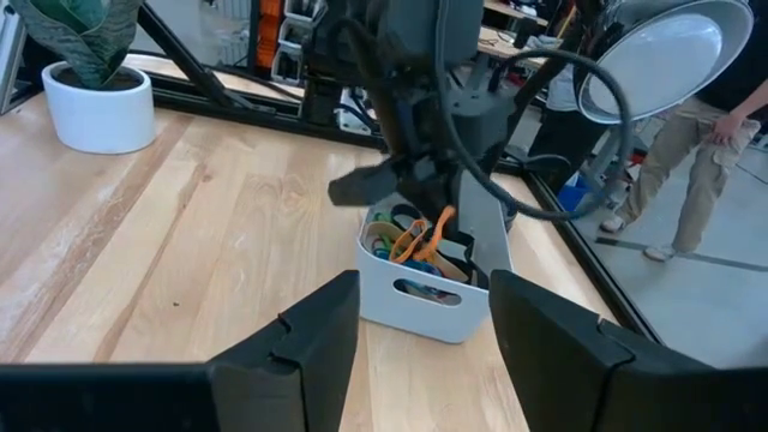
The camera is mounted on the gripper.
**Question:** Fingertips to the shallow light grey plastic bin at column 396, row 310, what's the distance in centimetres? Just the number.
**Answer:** 23.5

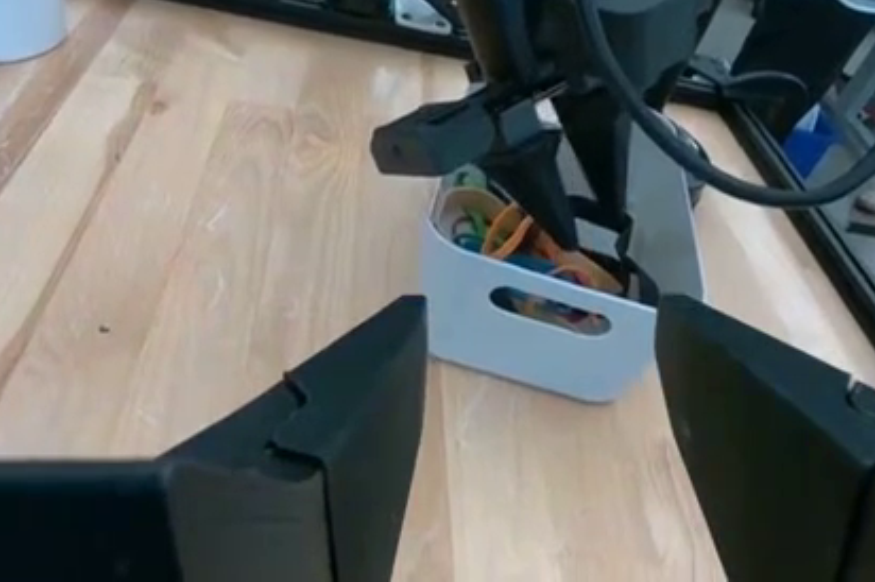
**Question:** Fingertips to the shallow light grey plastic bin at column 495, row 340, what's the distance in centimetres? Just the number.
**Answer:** 22.9

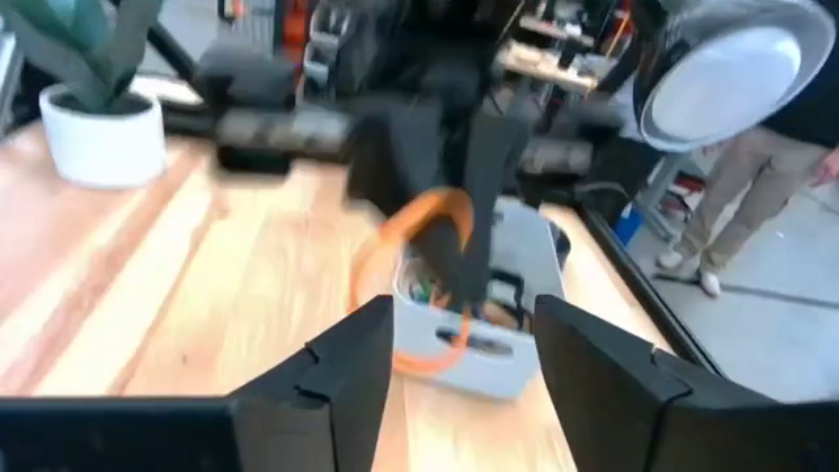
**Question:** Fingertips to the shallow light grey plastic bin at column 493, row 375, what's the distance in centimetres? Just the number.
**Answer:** 23.0

